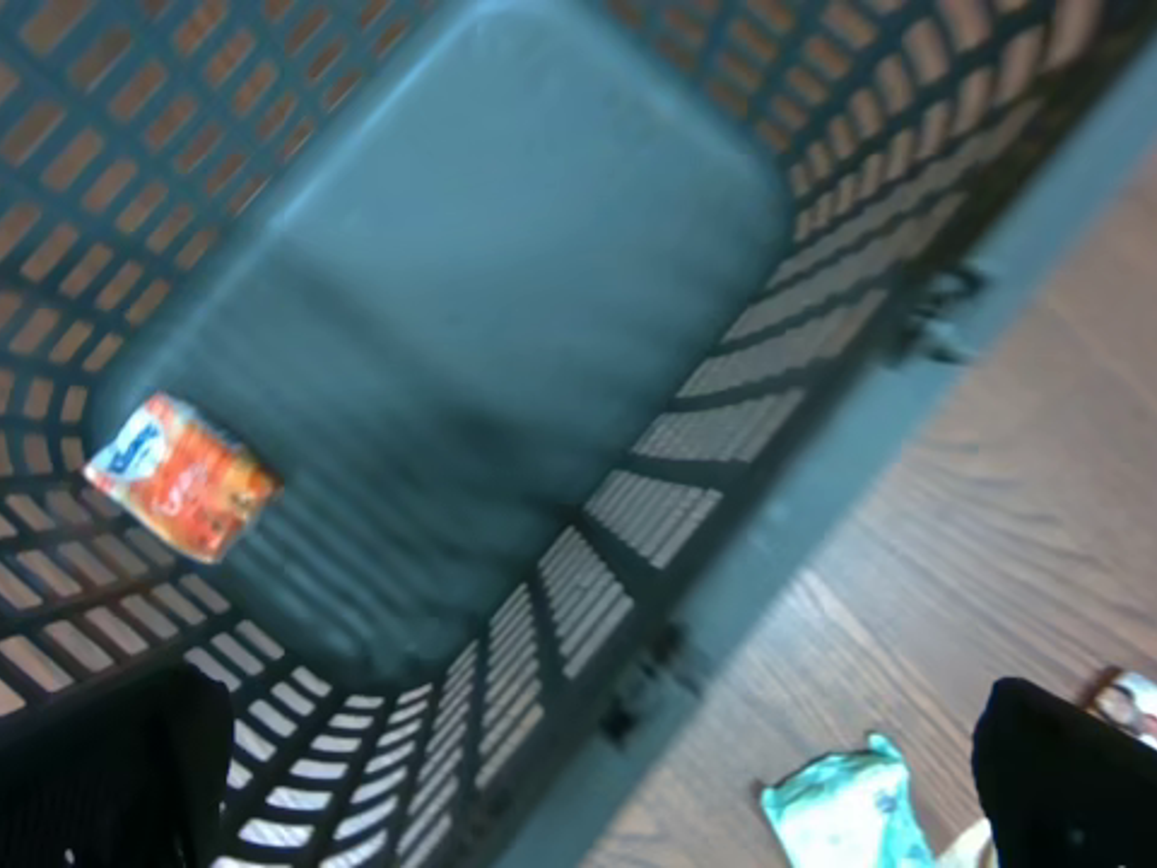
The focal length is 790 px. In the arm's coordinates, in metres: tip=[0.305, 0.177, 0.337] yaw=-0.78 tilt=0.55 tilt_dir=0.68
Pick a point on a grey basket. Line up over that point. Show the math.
Grey basket: pixel (570, 261)
Spot straight below the gripper: (553, 563)
Offset right in the image ~ 0.007 m
Offset up in the image ~ 0.153 m
Image right, in the arm's axes = (cos(yaw), sin(yaw)) = (cos(-0.78), sin(-0.78)) = (0.711, -0.703)
Image up, in the arm's axes = (-sin(yaw), cos(yaw)) = (0.703, 0.711)
Move = offset right * image right + offset up * image up = 0.007 * (0.711, -0.703) + 0.153 * (0.703, 0.711) = (0.113, 0.104) m
Target = tip + move = (0.305, 0.177) + (0.113, 0.104) = (0.418, 0.281) m
Length of the move = sqrt(0.113**2 + 0.104**2) = 0.154 m
Already lined up (within 0.02 m)? 0.154 >= 0.02, so no
